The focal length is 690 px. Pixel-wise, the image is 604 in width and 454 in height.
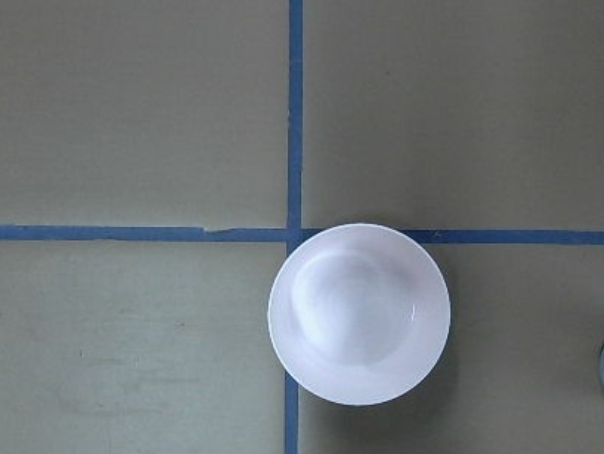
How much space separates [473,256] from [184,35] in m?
0.255

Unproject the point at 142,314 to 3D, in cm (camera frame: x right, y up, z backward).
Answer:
(-11.4, -6.3, -49.2)

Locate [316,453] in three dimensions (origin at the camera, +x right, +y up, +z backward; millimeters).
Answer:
(11, -164, -493)

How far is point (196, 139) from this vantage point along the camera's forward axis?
49.1 cm

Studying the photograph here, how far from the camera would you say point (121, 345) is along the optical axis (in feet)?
1.616

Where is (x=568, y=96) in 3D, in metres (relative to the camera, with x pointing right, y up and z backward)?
(0.187, 0.091, -0.491)

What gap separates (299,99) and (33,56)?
0.611ft

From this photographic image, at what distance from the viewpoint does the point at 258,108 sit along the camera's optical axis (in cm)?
49.1

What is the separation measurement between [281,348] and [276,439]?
0.267 ft

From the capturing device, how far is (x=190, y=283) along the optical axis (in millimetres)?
492

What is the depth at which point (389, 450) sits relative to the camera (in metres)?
0.493

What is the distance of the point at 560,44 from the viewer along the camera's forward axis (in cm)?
49.0

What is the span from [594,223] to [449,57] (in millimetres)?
156

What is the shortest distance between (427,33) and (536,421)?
287mm

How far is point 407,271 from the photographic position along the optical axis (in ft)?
1.555

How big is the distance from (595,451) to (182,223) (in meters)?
0.342

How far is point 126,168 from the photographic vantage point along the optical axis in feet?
1.613

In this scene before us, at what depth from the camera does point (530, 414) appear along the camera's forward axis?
1.616 feet
